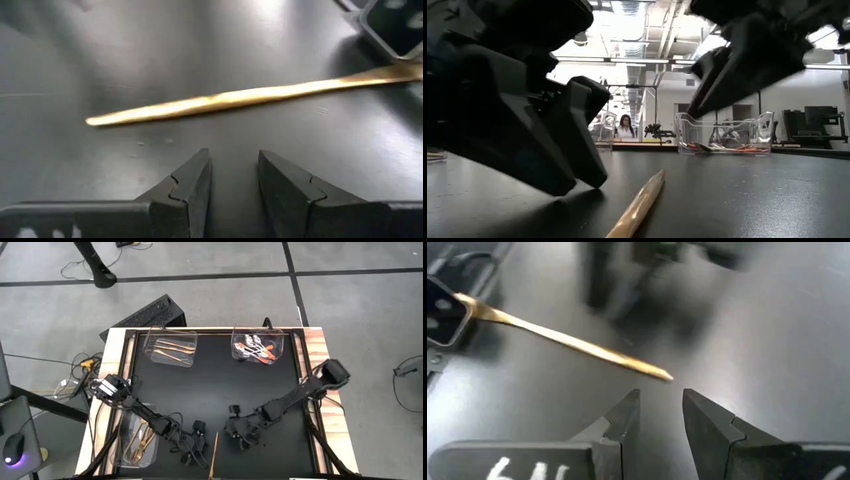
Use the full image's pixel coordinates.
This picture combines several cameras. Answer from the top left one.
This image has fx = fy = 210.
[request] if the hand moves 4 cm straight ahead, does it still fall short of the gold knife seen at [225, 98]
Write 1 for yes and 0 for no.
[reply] 0
